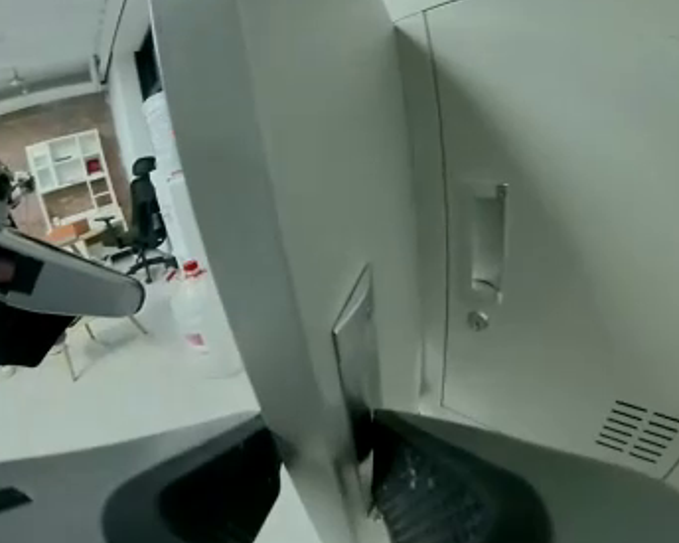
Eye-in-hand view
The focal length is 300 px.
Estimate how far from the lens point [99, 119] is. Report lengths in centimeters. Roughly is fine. 319cm.
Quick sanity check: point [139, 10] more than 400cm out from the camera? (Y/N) N.
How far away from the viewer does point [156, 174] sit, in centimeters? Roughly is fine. 145cm.
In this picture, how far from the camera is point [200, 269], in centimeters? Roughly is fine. 117cm.
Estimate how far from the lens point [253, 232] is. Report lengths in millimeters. 59mm.
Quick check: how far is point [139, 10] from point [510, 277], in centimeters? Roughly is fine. 359cm.
